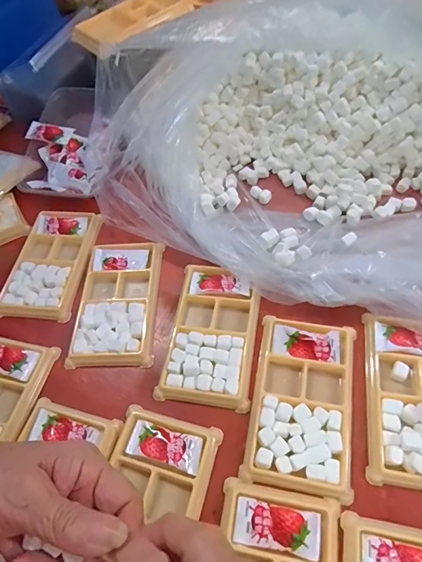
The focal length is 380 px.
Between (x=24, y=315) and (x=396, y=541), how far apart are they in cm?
36.5

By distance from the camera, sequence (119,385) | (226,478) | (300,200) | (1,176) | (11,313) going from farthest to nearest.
(1,176), (300,200), (11,313), (119,385), (226,478)

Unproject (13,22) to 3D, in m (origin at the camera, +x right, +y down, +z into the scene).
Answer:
(-0.350, -0.456, 0.683)

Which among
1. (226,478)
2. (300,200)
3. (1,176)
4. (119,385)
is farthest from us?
(1,176)

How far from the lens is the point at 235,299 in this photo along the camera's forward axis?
1.181ft

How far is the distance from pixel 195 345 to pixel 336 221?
0.624 feet

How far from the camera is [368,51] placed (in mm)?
415

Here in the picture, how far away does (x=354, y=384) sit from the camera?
316 millimetres

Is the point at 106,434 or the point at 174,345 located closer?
the point at 106,434

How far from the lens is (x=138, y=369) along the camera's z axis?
1.129 feet

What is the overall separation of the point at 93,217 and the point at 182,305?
15.9cm

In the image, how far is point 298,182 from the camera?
17.26 inches

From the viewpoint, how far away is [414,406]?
290 millimetres

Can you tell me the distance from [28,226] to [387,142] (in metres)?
0.420

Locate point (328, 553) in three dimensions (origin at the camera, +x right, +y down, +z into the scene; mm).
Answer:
(77, 178, 248)

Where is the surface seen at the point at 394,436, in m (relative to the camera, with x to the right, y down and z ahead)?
(0.137, 0.115, 0.284)

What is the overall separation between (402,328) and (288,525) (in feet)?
0.597

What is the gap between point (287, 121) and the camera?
45.3cm

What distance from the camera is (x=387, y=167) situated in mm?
440

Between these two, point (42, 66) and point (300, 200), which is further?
point (42, 66)

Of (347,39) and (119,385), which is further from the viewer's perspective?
(347,39)

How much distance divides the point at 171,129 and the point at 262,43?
0.476 ft

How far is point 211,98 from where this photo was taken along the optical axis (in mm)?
460
